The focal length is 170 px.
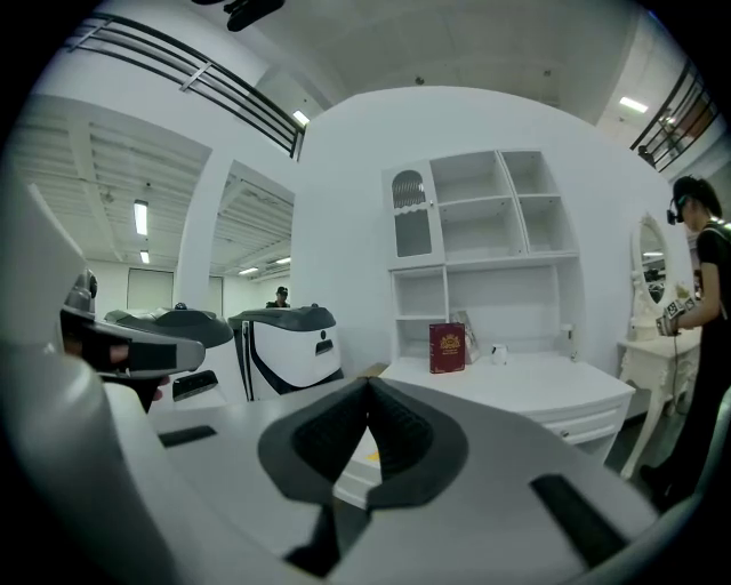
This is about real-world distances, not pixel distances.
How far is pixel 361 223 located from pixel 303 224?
2.383ft

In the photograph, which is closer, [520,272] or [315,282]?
[520,272]

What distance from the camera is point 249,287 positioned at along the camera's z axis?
5650 mm

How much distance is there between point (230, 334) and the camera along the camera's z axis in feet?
1.882

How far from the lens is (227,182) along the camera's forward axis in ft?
5.184

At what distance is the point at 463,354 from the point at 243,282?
23.248 feet

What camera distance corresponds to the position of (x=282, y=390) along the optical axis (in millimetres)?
748

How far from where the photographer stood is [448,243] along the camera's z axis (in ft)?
3.353

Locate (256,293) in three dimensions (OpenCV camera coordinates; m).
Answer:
(-4.132, 0.028, 5.661)

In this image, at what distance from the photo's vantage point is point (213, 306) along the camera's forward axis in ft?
16.074

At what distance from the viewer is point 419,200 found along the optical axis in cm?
86.1

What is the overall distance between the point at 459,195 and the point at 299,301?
160.0cm

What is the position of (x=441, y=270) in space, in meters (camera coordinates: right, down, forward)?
(0.367, -0.113, 0.837)

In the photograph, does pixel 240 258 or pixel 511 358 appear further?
pixel 240 258

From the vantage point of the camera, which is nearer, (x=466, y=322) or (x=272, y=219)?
(x=466, y=322)

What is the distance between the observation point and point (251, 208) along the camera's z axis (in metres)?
2.243

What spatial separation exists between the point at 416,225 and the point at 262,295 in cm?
620.7

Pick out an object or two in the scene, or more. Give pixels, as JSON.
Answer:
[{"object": "person", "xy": [712, 295]}, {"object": "screwdriver", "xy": [371, 456]}]
